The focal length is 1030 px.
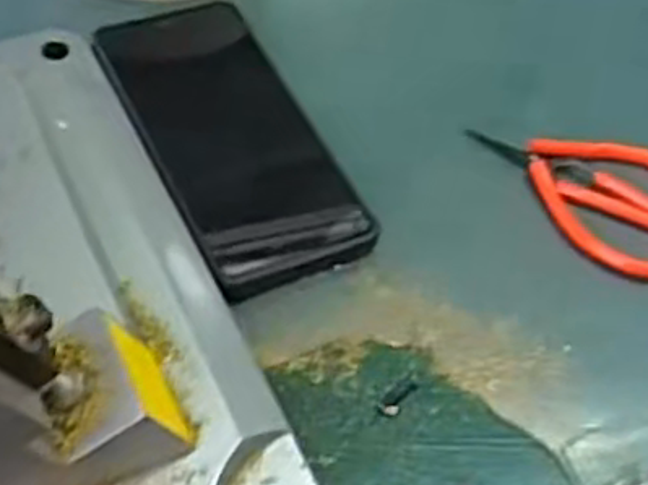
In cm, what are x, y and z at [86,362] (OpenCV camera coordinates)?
(-7.7, 3.9, 33.2)

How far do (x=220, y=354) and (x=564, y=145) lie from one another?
0.203 meters

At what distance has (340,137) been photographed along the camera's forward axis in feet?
1.599

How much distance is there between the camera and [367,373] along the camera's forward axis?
417mm

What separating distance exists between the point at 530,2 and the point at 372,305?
0.228 metres

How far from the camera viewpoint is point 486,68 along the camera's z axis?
54.0 cm

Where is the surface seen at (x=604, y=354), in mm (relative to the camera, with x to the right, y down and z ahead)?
(114, 46, 432)

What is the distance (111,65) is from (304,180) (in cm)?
11.5

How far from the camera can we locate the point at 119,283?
395 millimetres

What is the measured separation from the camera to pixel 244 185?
1.492 ft

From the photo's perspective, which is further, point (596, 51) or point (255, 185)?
point (596, 51)

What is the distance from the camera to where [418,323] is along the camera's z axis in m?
0.434

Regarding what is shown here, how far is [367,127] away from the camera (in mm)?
494

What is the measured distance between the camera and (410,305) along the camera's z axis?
1.439 feet

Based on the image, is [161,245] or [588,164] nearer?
[161,245]

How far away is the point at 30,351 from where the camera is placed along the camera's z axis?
0.943ft

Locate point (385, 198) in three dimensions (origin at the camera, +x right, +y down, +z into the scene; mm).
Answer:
(28, -20, 470)

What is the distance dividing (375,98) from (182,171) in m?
0.111

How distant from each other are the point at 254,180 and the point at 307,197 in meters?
0.025

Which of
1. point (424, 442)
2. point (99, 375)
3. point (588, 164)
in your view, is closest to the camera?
point (99, 375)

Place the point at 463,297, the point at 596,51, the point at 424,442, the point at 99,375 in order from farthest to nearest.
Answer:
the point at 596,51
the point at 463,297
the point at 424,442
the point at 99,375

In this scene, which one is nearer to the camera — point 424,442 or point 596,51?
point 424,442

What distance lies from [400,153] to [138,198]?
0.130m
